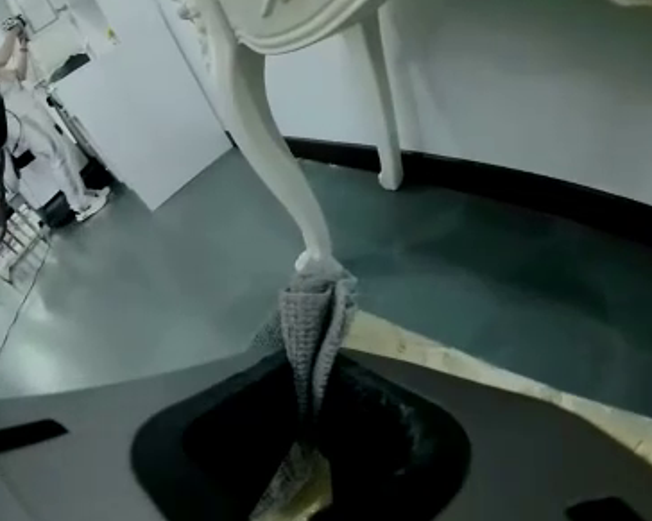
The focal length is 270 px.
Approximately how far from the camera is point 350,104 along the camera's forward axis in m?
0.717

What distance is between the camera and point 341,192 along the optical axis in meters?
0.870

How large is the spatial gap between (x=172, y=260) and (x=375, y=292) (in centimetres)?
76.7

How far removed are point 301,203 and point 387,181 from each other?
392mm

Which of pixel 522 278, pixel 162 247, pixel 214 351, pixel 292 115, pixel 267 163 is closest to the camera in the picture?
pixel 267 163

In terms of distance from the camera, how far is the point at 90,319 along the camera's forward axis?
35.83 inches

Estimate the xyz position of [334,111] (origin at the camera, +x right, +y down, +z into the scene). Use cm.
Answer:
(2.9, -47.0, 77.5)

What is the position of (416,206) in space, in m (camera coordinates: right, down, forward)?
(0.257, -0.147, 0.734)

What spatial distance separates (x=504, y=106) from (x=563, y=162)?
185 mm

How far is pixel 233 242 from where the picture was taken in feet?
2.957

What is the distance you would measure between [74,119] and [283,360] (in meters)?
1.493

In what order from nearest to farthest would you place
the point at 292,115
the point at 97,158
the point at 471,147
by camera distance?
1. the point at 471,147
2. the point at 292,115
3. the point at 97,158

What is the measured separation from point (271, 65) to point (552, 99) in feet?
2.695

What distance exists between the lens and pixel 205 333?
73.0 cm

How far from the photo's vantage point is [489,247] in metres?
0.594

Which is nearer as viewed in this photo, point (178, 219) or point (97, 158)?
point (178, 219)

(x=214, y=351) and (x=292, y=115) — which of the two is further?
(x=292, y=115)

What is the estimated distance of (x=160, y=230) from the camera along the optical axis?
3.611 feet

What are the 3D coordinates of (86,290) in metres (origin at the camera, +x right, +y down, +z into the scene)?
(-1.119, 0.188, 1.032)

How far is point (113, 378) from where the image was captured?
2.383ft

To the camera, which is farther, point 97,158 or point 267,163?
point 97,158

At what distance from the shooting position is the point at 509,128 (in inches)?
19.43

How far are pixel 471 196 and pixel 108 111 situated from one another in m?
1.468
